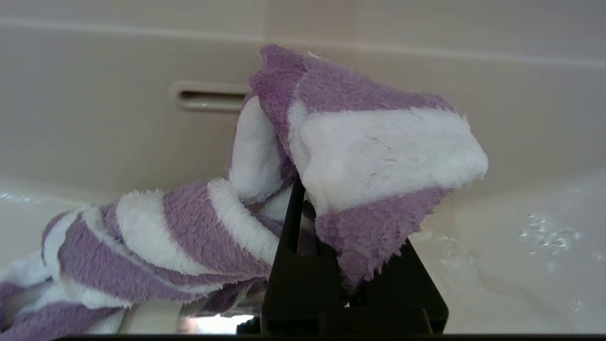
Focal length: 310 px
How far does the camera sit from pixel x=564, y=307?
18.5 cm
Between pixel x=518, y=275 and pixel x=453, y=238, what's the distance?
4.3 cm
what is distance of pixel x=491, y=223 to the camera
21.1 cm
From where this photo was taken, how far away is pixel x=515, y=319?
18.7 cm
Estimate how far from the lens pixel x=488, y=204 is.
21.3 cm
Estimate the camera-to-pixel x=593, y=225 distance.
19.3 cm
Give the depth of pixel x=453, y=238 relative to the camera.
21.3 cm
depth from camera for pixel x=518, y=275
19.7 cm
